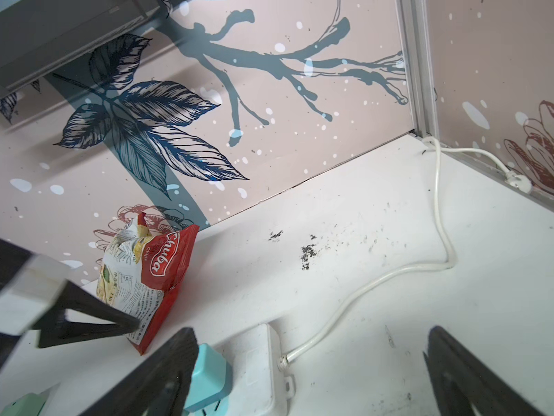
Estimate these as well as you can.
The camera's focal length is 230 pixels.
Q1. Against the teal plug @ (212, 371), is the chip bag @ (145, 260) farther from or nearer to the camera? Reply farther or closer.
A1. farther

Q2. If the gripper has to get closer to the teal plug @ (212, 371), which way should it move vertically in the image, down or up?
A2. down

Q3. In the camera image, is the chip bag @ (145, 260) up or down from the teal plug @ (212, 371)?
A3. up

Q4. Determine whether the gripper fingers lie to the left or right of the chip bag @ (145, 260) in image coordinates.
A4. right

